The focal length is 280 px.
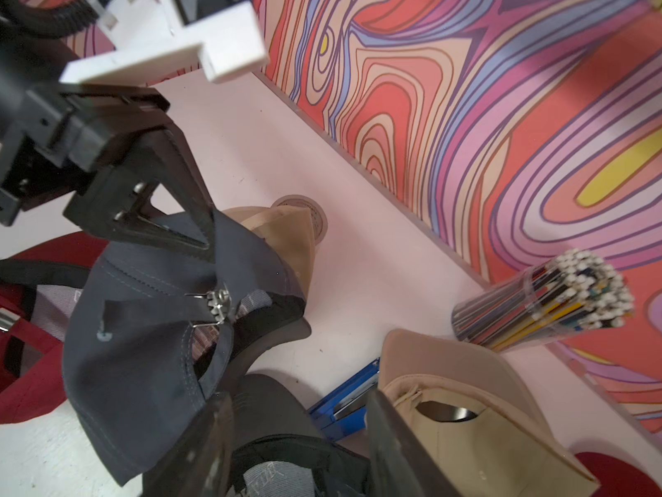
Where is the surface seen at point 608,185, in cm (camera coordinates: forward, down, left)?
(38.4, -7.3, -34.3)

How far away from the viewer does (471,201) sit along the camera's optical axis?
0.510 metres

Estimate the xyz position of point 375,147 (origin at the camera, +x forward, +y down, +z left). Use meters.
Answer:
(0.582, -0.193, -0.088)

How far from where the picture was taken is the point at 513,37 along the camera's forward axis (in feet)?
1.207

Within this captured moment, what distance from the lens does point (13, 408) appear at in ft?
0.685

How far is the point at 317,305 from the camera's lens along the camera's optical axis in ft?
1.426

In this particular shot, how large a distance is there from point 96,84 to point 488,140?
0.481 m

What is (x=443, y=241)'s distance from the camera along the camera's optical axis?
56.8 centimetres

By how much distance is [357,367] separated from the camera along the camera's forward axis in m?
0.407

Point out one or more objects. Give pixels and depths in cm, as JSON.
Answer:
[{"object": "small stiff metal buckle", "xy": [217, 299], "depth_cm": 16.1}]

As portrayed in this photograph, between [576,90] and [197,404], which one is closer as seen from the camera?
[197,404]

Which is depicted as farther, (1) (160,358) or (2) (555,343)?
(2) (555,343)

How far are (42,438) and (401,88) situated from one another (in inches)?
26.23

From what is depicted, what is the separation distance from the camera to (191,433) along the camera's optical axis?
0.068 m

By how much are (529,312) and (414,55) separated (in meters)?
0.379

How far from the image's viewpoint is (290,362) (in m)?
0.387

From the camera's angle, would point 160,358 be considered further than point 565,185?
No

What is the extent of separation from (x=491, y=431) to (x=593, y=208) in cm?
30.1
